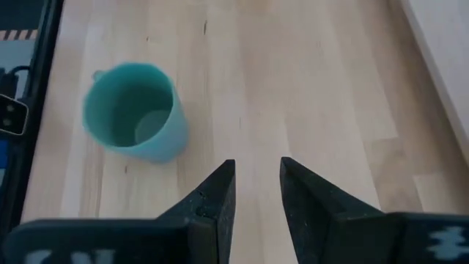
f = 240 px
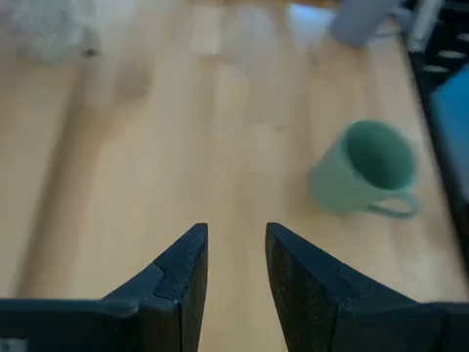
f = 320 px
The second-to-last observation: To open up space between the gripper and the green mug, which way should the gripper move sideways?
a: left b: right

b: right

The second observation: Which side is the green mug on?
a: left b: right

b: right

